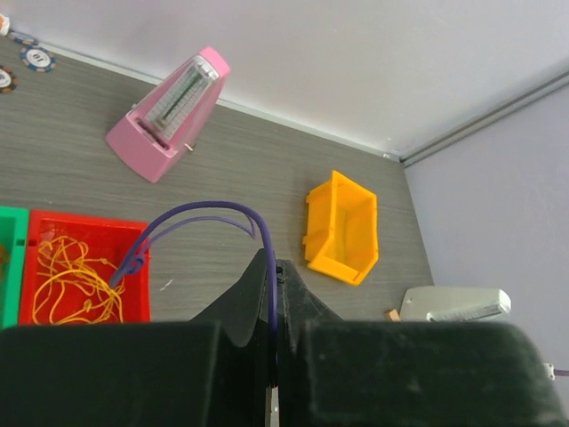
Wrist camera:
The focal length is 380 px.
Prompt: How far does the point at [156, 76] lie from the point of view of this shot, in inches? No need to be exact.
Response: 25

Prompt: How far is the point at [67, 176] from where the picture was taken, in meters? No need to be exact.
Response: 0.48

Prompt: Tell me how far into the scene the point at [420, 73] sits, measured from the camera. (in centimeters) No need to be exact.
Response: 74

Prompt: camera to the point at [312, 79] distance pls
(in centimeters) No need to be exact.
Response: 71

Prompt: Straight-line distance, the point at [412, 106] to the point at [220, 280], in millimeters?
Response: 576

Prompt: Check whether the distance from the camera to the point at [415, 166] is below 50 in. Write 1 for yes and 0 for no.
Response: 1

